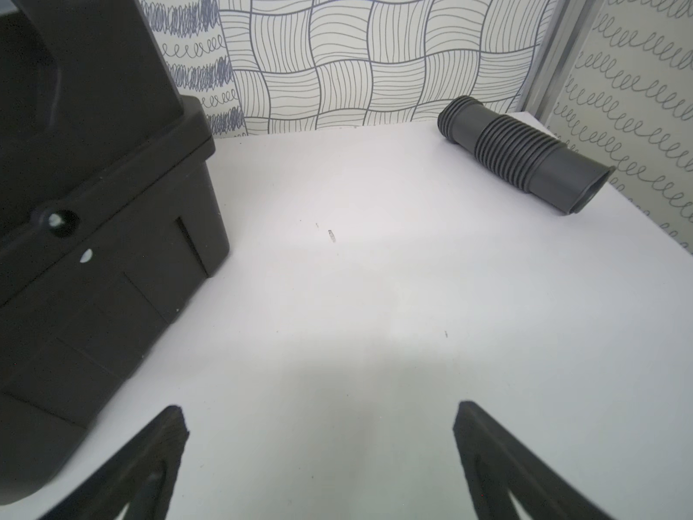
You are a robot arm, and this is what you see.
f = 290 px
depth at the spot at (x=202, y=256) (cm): 20.6
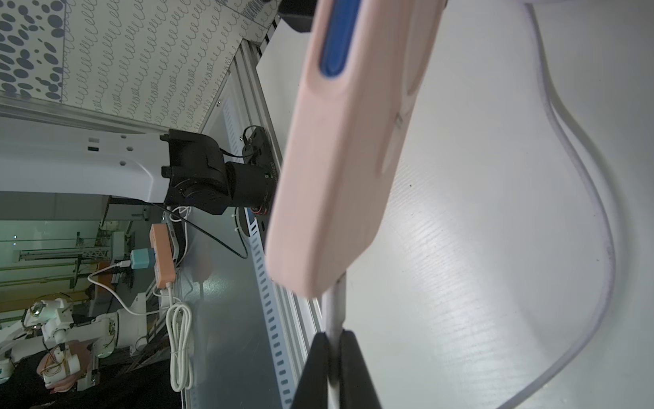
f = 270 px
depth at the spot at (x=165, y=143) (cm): 32.5
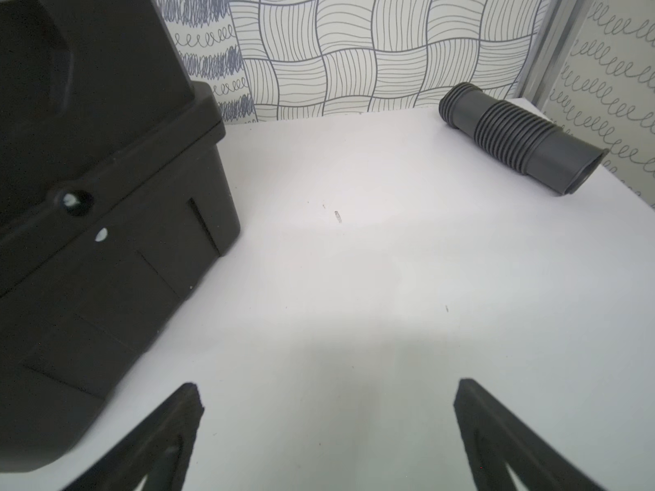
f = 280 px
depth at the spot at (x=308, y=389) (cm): 16.8
